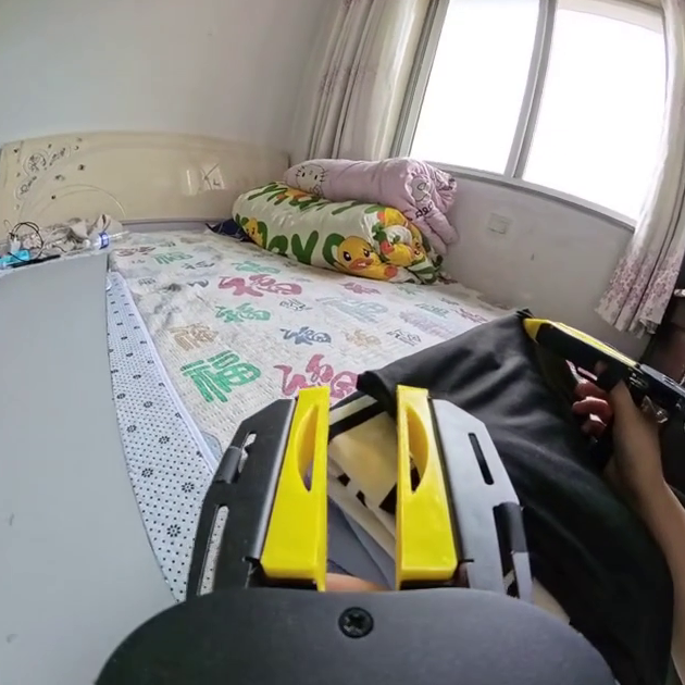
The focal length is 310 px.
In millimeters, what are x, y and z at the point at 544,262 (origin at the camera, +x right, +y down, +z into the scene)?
(1271, -549, 1674)

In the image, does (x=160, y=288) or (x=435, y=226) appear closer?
(x=160, y=288)

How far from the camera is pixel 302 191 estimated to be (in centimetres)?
208.0

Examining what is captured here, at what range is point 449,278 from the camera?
2111mm

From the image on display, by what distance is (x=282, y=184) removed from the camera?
2.219 m

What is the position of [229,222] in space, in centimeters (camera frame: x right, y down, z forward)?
(-90.3, -97.6, 230.0)

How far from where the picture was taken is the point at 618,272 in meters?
1.254

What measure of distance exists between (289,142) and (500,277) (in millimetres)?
2585

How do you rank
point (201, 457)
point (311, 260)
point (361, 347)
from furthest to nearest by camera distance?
point (311, 260), point (361, 347), point (201, 457)

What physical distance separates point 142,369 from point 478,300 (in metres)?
1.795

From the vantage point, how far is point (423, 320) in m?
1.113

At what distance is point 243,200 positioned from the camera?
7.100 feet

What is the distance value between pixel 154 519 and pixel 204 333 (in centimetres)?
49.9

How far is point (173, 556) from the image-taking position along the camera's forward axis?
23.5cm

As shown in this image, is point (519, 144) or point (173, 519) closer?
point (173, 519)

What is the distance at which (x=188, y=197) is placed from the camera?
2.501 meters

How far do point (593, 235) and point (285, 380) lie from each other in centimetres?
194.0

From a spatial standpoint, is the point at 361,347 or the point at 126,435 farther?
the point at 361,347

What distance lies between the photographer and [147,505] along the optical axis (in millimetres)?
281

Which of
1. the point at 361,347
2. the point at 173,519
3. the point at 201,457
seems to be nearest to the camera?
the point at 173,519

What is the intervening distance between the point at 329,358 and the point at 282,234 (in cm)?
138.5

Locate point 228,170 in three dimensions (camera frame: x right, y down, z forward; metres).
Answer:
(-1.117, -1.703, 2.668)

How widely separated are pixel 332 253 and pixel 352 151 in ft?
4.591
